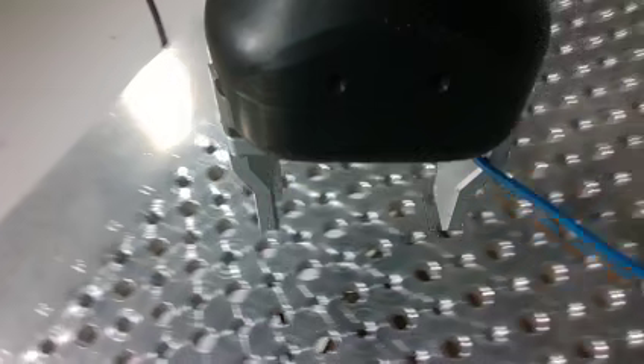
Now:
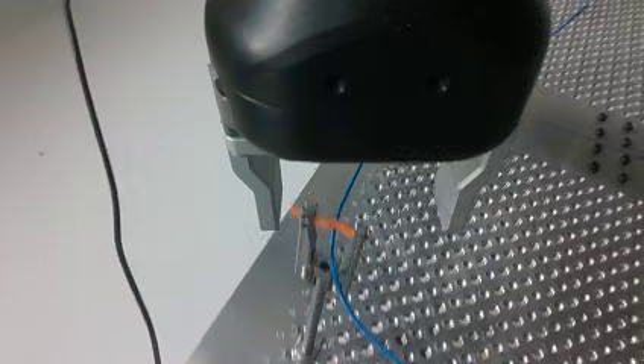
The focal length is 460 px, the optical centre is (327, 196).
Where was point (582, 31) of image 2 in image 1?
out of view
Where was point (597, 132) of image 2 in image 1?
out of view
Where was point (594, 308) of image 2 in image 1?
out of view
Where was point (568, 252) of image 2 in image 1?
out of view
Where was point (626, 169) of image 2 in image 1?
out of view
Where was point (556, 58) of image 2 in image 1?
out of view
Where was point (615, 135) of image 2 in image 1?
out of view
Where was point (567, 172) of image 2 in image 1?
out of view
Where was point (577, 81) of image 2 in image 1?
out of view
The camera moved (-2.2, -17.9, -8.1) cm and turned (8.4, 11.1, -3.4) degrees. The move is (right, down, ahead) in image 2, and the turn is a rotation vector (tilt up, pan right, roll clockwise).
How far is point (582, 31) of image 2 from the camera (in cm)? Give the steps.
Match in image 1: out of view, so can't triangulate
Estimated depth ≈ 66.2 cm
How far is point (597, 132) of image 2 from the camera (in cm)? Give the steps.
Match in image 1: out of view, so can't triangulate
Estimated depth ≈ 52.9 cm
